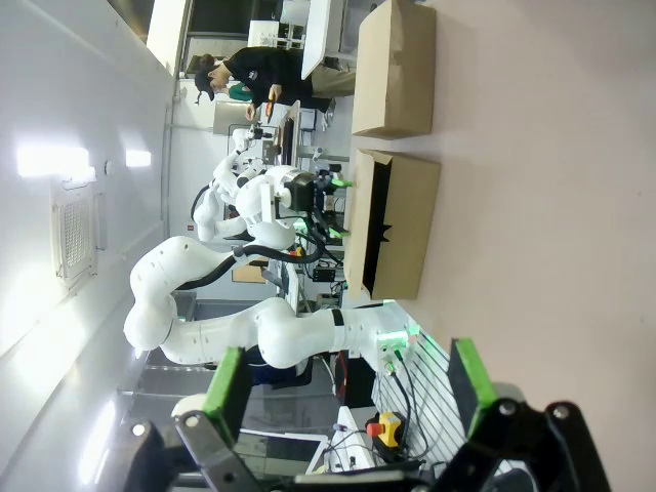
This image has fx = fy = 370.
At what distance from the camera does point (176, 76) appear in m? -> 4.84 m
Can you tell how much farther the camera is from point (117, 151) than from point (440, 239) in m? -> 2.74 m
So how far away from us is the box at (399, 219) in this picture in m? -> 0.60 m
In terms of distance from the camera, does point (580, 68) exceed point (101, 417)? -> No
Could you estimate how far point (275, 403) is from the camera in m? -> 3.57 m
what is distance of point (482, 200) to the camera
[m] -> 0.45 m
